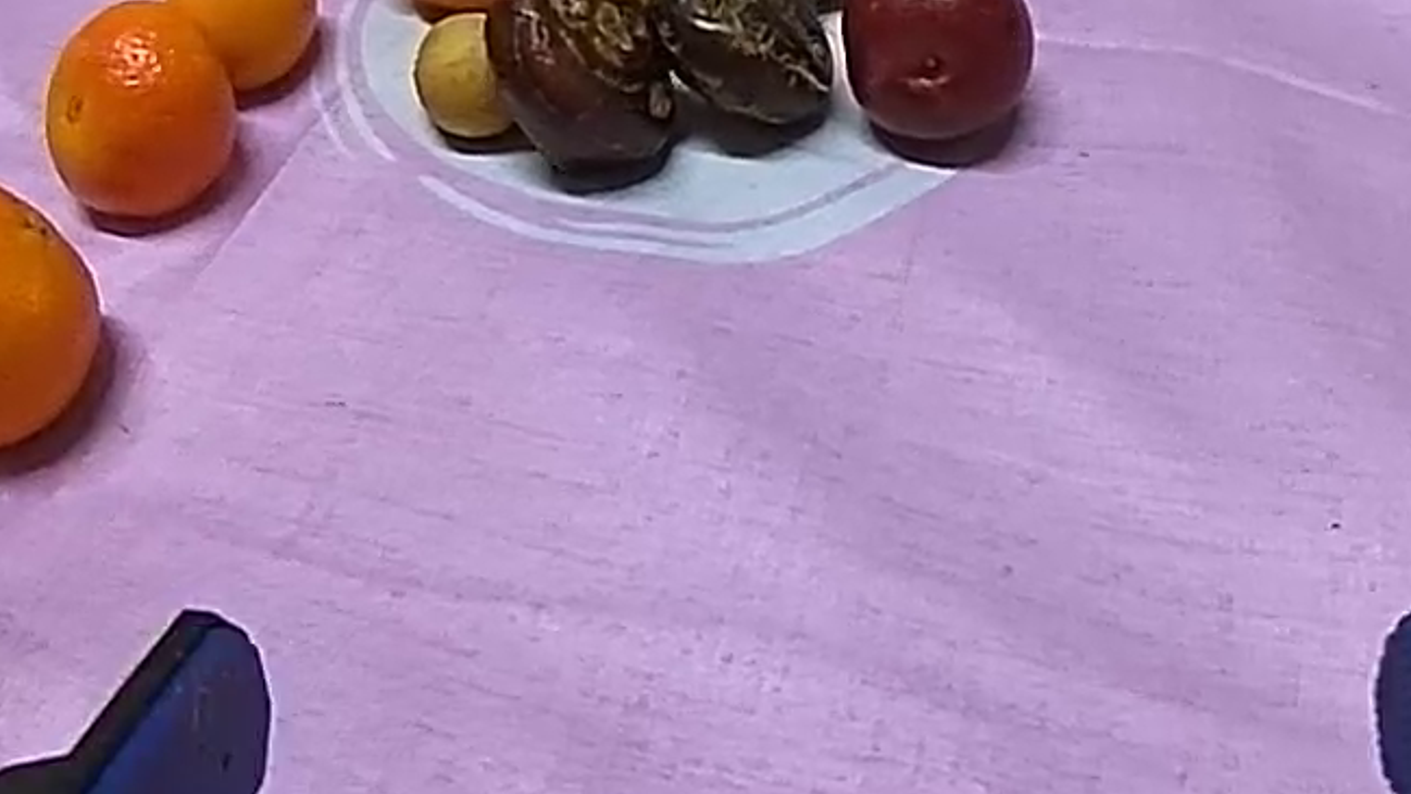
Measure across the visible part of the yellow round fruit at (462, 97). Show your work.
Physical size ~ 2.6 cm
Edge pixels: (439, 19), (476, 144)
Size in pixels = sqrt((476 - 439)**2 + (144 - 19)**2) = 130 px
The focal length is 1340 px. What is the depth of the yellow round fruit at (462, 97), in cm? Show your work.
Depth = focal length * physical size / size in pixels = 1340 * 2.6 / 130 = 26.8 cm
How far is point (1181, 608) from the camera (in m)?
0.185
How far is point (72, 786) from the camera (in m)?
0.076
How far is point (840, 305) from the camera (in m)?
0.233
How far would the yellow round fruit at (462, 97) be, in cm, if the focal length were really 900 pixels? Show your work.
Depth = focal length * physical size / size in pixels = 900 * 2.6 / 130 = 18.0 cm
